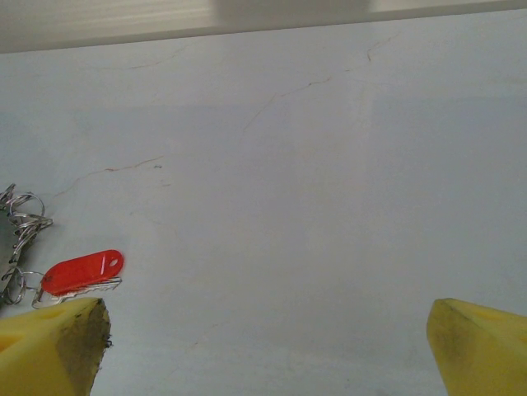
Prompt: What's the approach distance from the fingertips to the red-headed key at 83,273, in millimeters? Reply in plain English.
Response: Still 85 millimetres.

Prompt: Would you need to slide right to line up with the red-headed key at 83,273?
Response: Nope

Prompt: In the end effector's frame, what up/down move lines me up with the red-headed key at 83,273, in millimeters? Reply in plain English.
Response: Shift 57 millimetres down.

